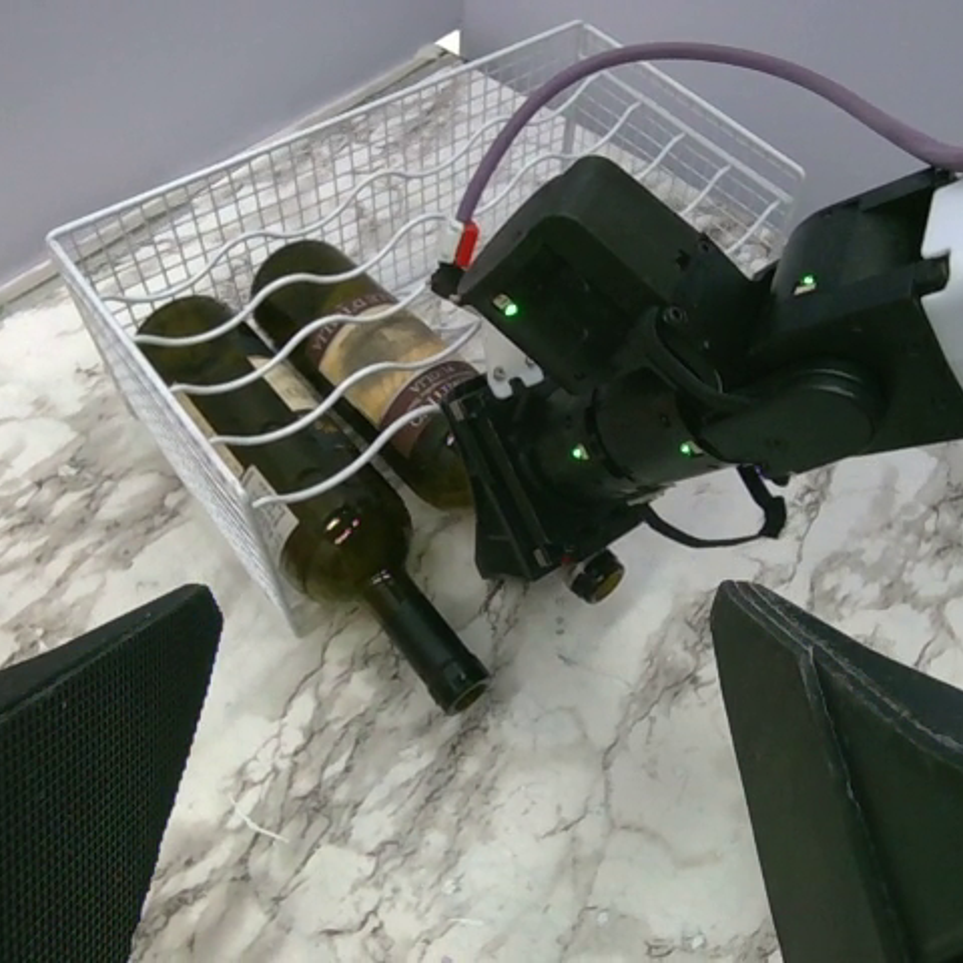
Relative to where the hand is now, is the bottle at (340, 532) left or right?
left

